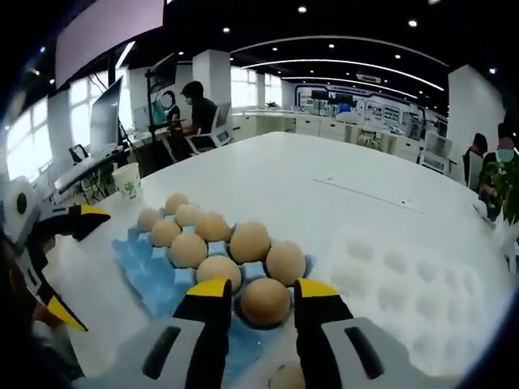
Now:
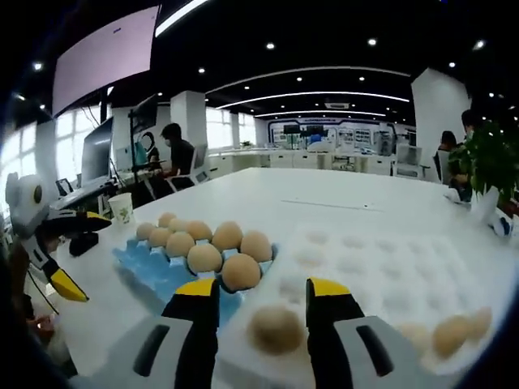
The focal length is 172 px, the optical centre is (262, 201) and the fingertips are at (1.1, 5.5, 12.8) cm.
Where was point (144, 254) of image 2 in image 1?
[147, 252]
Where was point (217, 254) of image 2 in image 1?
[236, 271]
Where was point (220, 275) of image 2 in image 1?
[238, 299]
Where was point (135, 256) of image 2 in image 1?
[137, 252]
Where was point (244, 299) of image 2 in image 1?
[265, 347]
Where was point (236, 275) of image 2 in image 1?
[259, 307]
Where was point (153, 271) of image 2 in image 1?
[157, 277]
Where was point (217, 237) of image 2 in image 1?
[237, 243]
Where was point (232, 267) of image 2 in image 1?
[254, 294]
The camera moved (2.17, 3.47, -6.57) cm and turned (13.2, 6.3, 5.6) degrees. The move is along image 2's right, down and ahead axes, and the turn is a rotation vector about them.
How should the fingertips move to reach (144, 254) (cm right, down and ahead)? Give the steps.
Same point in image 1: (147, 252)
Lens distortion: large, but it mostly cancels out here
Without the rotation = (147, 252) rotated by (-13.2, -6.3, -5.6) degrees = (110, 322)
Shift in y = 322 - 254 = 68 px
Pixels from centre = 322 - 201 = 121 px
Depth = (focal length * move down - pixels from centre * move ahead) / shift = (172 * 3.47 - 121 * (-6.57)) / 68 = (596.84 - (-794.97)) / 68 = 1391.81 / 68 = 20.5 cm
Right of the camera ~ -17.7 cm
Down from the camera ~ 7.9 cm
From the fingertips = (right, down, depth) - fingertips = (-17.7, 7.9, 20.5) - (1.1, 5.5, 12.8) = (-18.8, 2.4, 7.7) cm
Between the fingers? no
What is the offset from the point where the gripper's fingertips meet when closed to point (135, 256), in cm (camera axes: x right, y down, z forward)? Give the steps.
Same point in image 1: (137, 252)
Lens distortion: large, but it mostly cancels out here
Without the rotation = (137, 252) rotated by (-13.2, -6.3, -5.6) degrees = (96, 324)
Shift in y = 324 - 256 = 68 px
Pixels from centre = 324 - 201 = 123 px
Depth = (focal length * move down - pixels from centre * move ahead) / shift = (172 * 3.47 - 123 * (-6.57)) / 68 = (596.84 - (-808.11)) / 68 = 1404.95 / 68 = 20.7 cm
Right of the camera ~ -20.1 cm
Down from the camera ~ 8.8 cm
From the fingertips = (right, down, depth) - fingertips = (-20.1, 8.8, 20.7) - (1.1, 5.5, 12.8) = (-21.2, 3.3, 7.9) cm
Between the fingers? no
